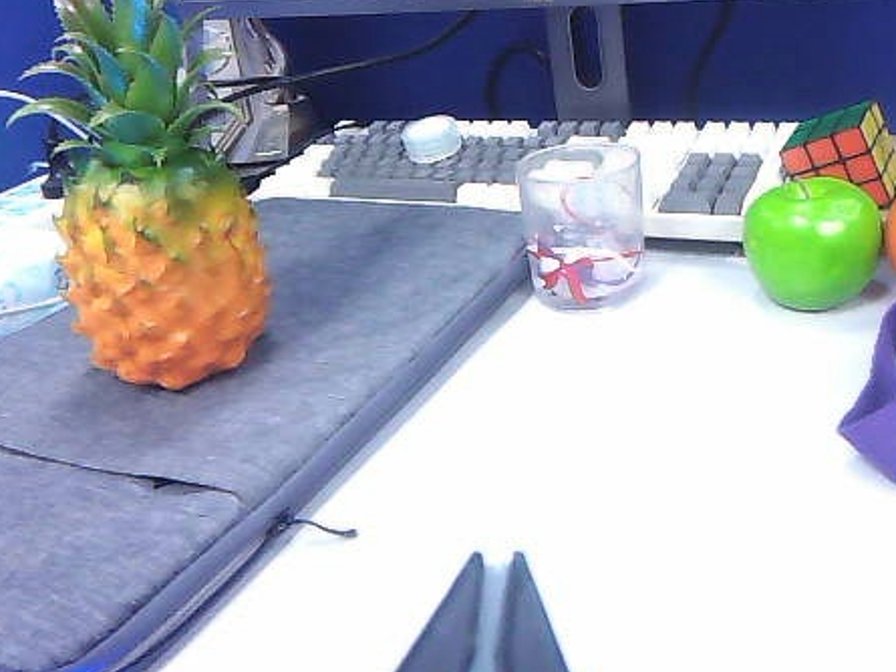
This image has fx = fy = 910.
### If the gripper ignored the item closer to the image's top edge, which of the colorful puzzle cube at x=844, y=143 or the pineapple would it pick?
The pineapple.

### If the arm picks up objects in order from the right of the image to the left, which does it grab first, the colorful puzzle cube at x=844, y=143 or the pineapple?
The colorful puzzle cube.

### Sharing only one half of the picture, left or right, which half would mostly show the pineapple?
Left.

### Scanning sideways across the image, starting from which edge, left or right, would the glossy green apple turn up sooner?
Right.

